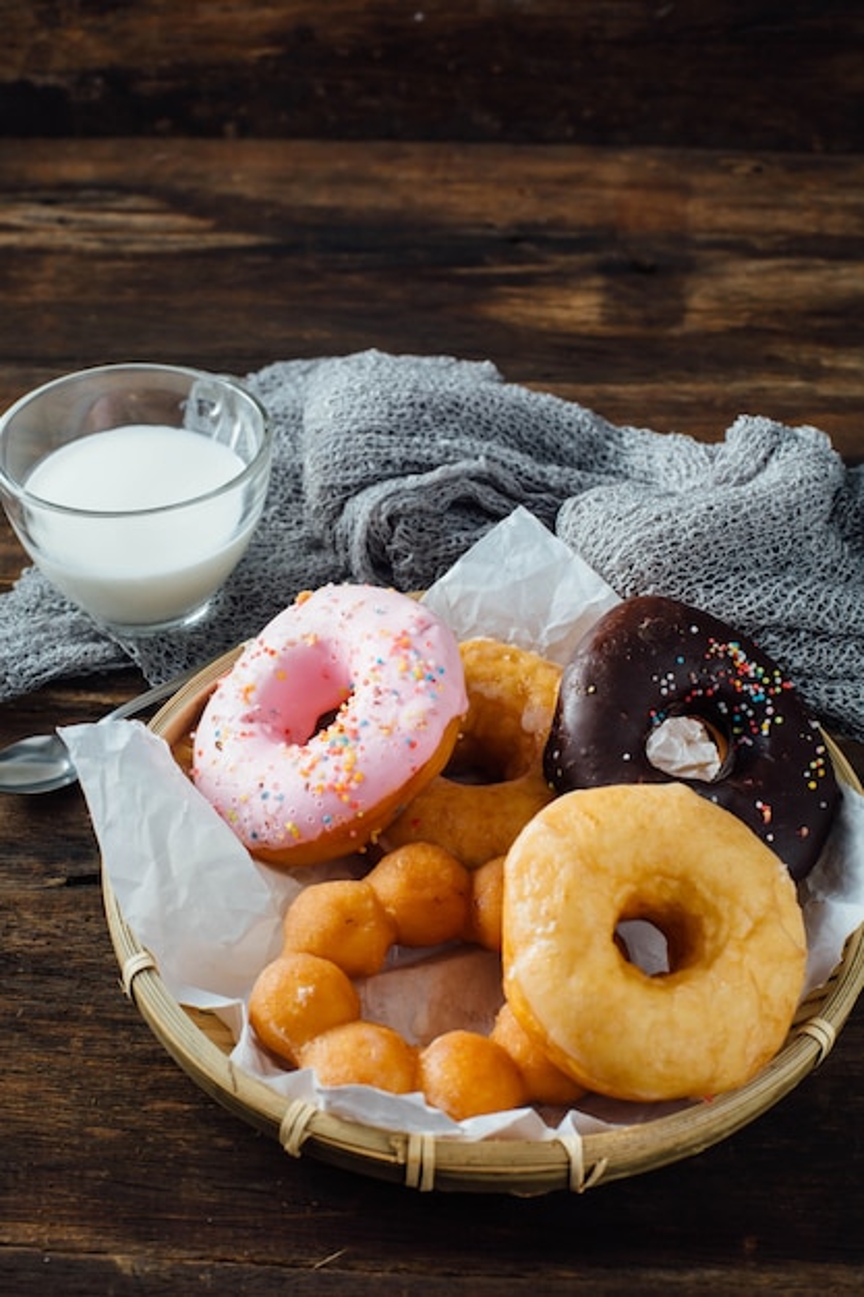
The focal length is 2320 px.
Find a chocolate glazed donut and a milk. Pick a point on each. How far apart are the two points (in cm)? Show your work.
Chocolate glazed donut: at (707, 690), depth ≈ 66.6 cm
Milk: at (133, 535), depth ≈ 72.6 cm
Gap across the image ≈ 17.9 cm
Depth gap = 72.6 - 66.6 = 6.0 cm
Distance = √(gap across the image² + depth gap²) = √(17.9² + 6.0²) = 18.9 cm
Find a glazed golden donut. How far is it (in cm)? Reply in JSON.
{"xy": [357, 947], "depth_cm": 62.4}
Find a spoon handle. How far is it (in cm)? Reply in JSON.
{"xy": [152, 697], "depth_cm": 73.6}
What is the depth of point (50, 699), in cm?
75.6
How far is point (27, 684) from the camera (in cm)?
75.1
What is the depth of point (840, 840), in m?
0.659
